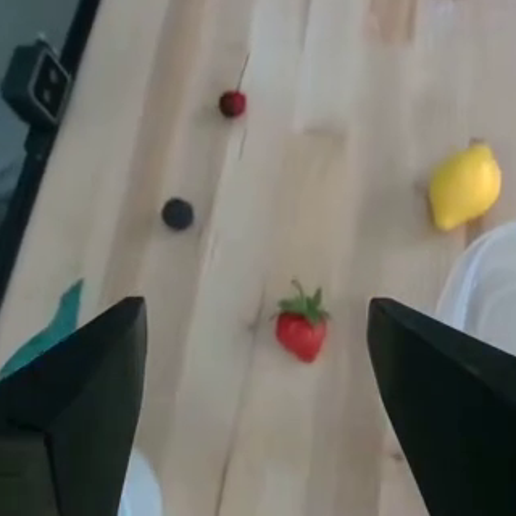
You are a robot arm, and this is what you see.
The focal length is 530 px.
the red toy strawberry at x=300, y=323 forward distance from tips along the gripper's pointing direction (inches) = 8
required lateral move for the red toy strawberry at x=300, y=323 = right
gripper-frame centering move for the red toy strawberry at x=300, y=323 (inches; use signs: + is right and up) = [2, -4]
